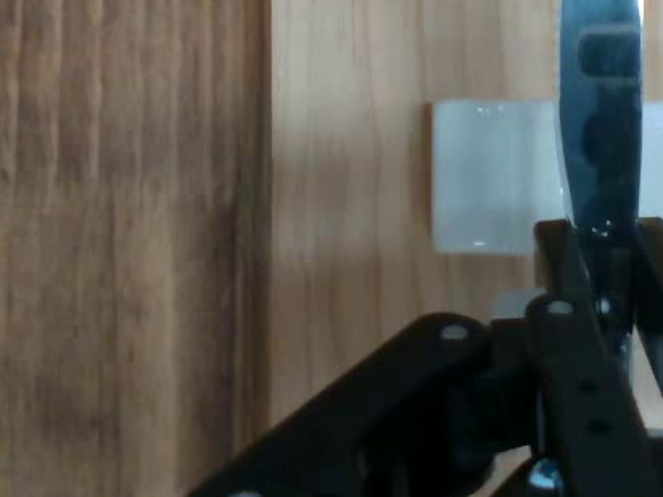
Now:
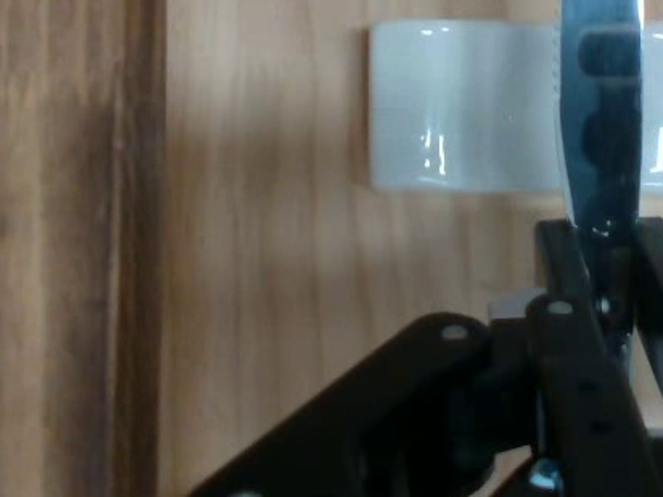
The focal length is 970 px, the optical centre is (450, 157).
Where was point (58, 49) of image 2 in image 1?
[186, 156]
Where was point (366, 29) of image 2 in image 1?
[427, 105]
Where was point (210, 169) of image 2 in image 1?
[283, 234]
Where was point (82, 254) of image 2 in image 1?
[209, 337]
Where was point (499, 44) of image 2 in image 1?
[551, 121]
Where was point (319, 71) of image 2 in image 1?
[383, 143]
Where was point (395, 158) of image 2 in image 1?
[456, 226]
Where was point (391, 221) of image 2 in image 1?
[451, 281]
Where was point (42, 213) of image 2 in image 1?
[173, 300]
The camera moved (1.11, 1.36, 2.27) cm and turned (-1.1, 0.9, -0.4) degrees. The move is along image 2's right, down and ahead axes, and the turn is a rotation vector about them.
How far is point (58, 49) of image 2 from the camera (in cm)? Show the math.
Same point in image 1: (186, 156)
Lens distortion: small
Corrected for the turn = (186, 156) rotated by (1.1, -0.9, 0.4) degrees = (170, 135)
Shift in x = 170 - 58 = 112 px
Pixels from centre = 170 - 450 = -280 px
Depth = (focal length * move right - pixels from centre * move ahead) / shift = (970 * 1.11 - (-280) * 2.27) / 112 = (1076.7 - (-635.6)) / 112 = 1712.3 / 112 = 15.3 cm
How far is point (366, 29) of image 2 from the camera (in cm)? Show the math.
Same point in image 1: (427, 105)
Lens distortion: small
Corrected for the turn = (427, 105) rotated by (1.1, -0.9, 0.4) degrees = (412, 86)
Shift in y = 86 - 29 = 57 px
Pixels from centre = 86 - 157 = -71 px
Depth = (focal length * move down - pixels from centre * move ahead) / shift = (970 * 1.36 - (-71) * 2.27) / 57 = (1319.2 - (-161.17)) / 57 = 1480.37 / 57 = 26.0 cm
